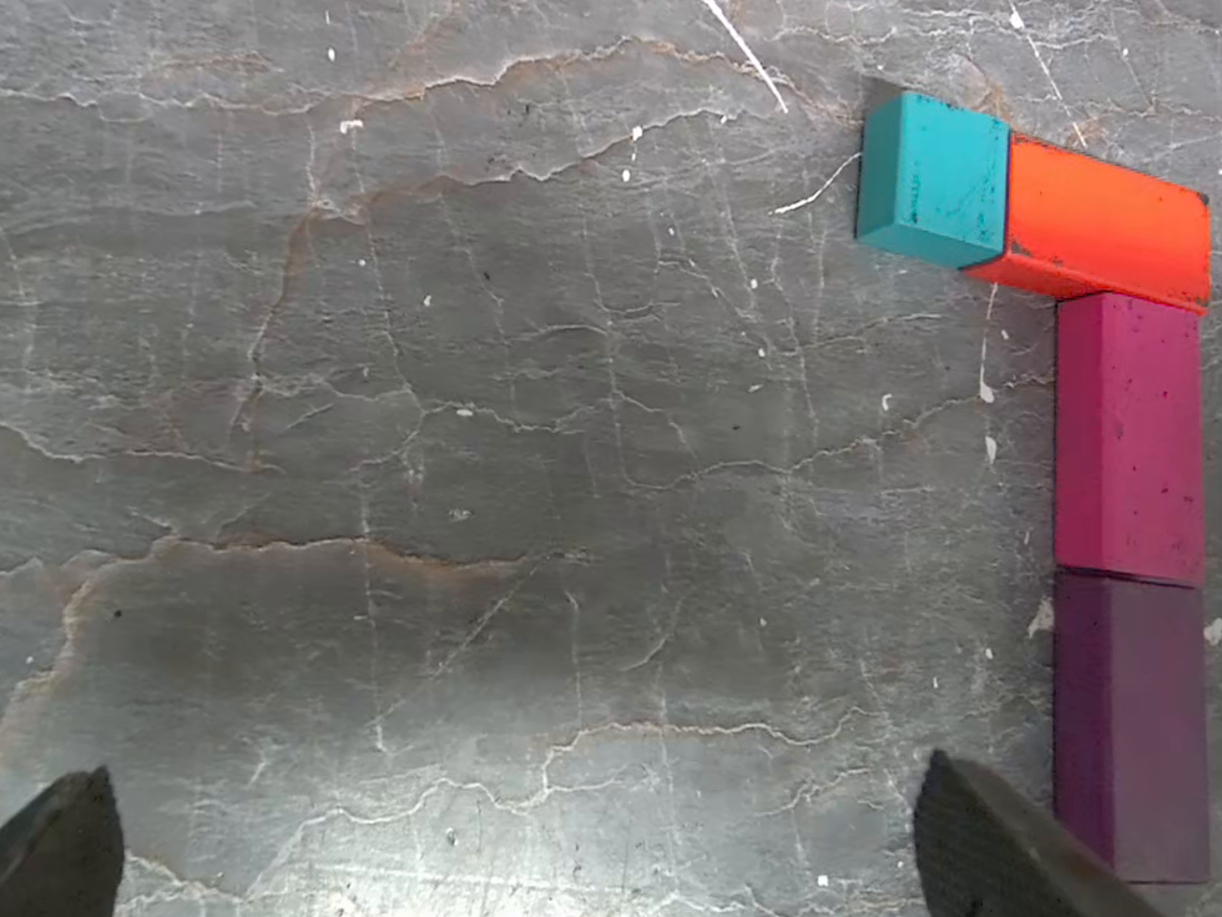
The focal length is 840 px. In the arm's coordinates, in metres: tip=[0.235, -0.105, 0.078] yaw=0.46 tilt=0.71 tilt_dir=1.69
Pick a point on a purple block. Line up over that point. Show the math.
Purple block: pixel (1126, 714)
Where the gripper would land: (423, 705)
Error right in the picture ≈ 0.153 m
Error up in the picture ≈ -0.008 m
Picture right, in the arm's axes = (cos(yaw), sin(yaw)) = (cos(0.46), sin(0.46)) = (0.896, 0.444)
Picture up, in the arm's axes = (-sin(yaw), cos(yaw)) = (-0.444, 0.896)
Move = error right × picture right + error up × picture up = 0.153 × (0.896, 0.444) + (-0.008) × (-0.444, 0.896) = (0.141, 0.061) m
New position = tip + move = (0.235, -0.105) + (0.141, 0.061) = (0.376, -0.044) m
Distance to move = √(0.141² + 0.061²) = 0.154 m
Already lined up (within 0.02 m)? 0.154 ≥ 0.02, so no
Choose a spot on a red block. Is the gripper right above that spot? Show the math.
Red block: pixel (1109, 223)
Where the gripper would land: (423, 705)
Error right in the picture ≈ 0.159 m
Error up in the picture ≈ 0.096 m
Picture right, in the arm's axes = (cos(yaw), sin(yaw)) = (cos(0.46), sin(0.46)) = (0.896, 0.444)
Picture up, in the arm's axes = (-sin(yaw), cos(yaw)) = (-0.444, 0.896)
Move = error right × picture right + error up × picture up = 0.159 × (0.896, 0.444) + 0.096 × (-0.444, 0.896) = (0.100, 0.157) m
New position = tip + move = (0.235, -0.105) + (0.100, 0.157) = (0.335, 0.052) m
Distance to move = √(0.100² + 0.157²) = 0.186 m
Lined up (within 0.02 m)? 0.186 ≥ 0.02, so no
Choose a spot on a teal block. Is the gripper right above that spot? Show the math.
Teal block: pixel (934, 180)
Where the gripper would land: (423, 705)
Error right in the picture ≈ 0.111 m
Error up in the picture ≈ 0.102 m
Picture right, in the arm's axes = (cos(yaw), sin(yaw)) = (cos(0.46), sin(0.46)) = (0.896, 0.444)
Picture up, in the arm's axes = (-sin(yaw), cos(yaw)) = (-0.444, 0.896)
Move = error right × picture right + error up × picture up = 0.111 × (0.896, 0.444) + 0.102 × (-0.444, 0.896) = (0.054, 0.141) m
New position = tip + move = (0.235, -0.105) + (0.054, 0.141) = (0.289, 0.036) m
Distance to move = √(0.054² + 0.141²) = 0.151 m
Lined up (within 0.02 m)? 0.151 ≥ 0.02, so no
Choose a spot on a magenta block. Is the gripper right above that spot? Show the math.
Magenta block: pixel (1126, 434)
Where the gripper would land: (423, 705)
Error right in the picture ≈ 0.160 m
Error up in the picture ≈ 0.050 m
Picture right, in the arm's axes = (cos(yaw), sin(yaw)) = (cos(0.46), sin(0.46)) = (0.896, 0.444)
Picture up, in the arm's axes = (-sin(yaw), cos(yaw)) = (-0.444, 0.896)
Move = error right × picture right + error up × picture up = 0.160 × (0.896, 0.444) + 0.050 × (-0.444, 0.896) = (0.121, 0.116) m
New position = tip + move = (0.235, -0.105) + (0.121, 0.116) = (0.356, 0.011) m
Distance to move = √(0.121² + 0.116²) = 0.168 m
Lined up (within 0.02 m)? 0.168 ≥ 0.02, so no
